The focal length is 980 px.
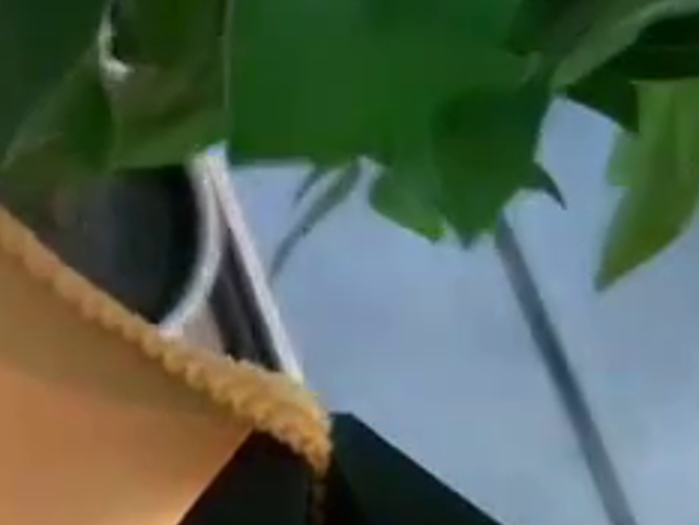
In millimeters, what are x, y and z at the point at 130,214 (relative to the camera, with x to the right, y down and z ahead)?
(-90, -20, 388)

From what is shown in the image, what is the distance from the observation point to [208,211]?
388mm

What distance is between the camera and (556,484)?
6.603 ft

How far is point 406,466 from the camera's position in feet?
0.296

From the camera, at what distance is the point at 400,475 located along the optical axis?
0.087 m

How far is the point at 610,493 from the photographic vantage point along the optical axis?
2098 millimetres

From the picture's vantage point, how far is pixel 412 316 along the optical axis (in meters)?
1.936

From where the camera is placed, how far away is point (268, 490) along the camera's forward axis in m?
0.082

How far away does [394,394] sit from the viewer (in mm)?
1831

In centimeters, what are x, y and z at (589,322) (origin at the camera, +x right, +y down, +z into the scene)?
(53.0, 13.7, 227.6)

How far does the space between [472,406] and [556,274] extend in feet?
1.543

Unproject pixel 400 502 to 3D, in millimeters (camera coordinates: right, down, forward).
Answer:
(4, 20, 82)

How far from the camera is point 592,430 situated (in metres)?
2.140
